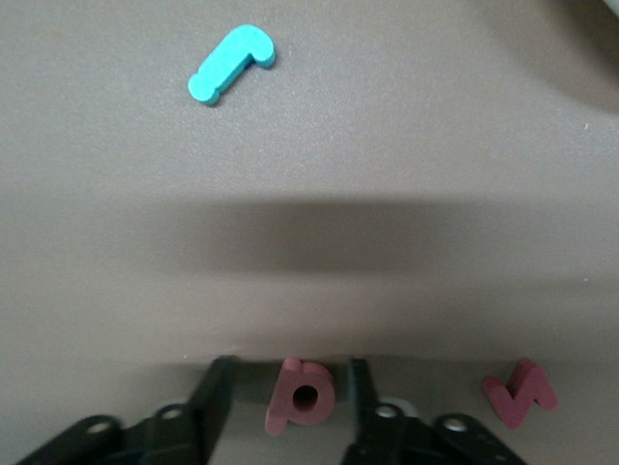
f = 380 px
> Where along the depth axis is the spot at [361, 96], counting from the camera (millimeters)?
Estimated at 140 mm.
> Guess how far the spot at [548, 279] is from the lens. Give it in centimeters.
Depth: 15.4 cm.
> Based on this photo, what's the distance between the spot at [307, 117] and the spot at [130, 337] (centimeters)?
Roughly 11.5 cm.
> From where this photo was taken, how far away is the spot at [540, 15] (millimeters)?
The spot at [540, 15] sits about 136 mm away.
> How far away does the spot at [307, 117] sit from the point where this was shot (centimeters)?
Depth: 14.1 cm.
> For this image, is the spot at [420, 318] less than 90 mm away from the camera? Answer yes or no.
No.
